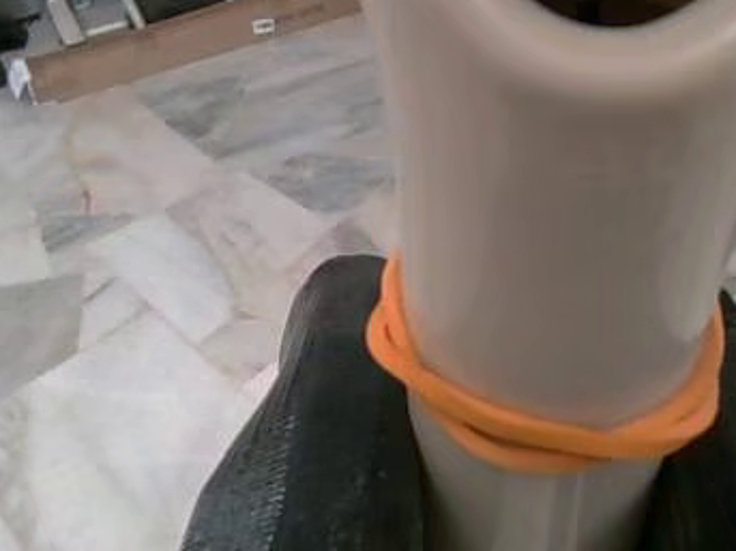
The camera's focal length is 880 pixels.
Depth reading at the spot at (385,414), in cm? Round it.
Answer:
7
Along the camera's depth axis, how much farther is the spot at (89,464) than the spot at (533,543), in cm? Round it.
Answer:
103
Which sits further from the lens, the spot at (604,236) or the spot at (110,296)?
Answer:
spot at (110,296)
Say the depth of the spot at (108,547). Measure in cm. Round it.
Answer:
101
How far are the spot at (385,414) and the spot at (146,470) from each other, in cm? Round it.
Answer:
107
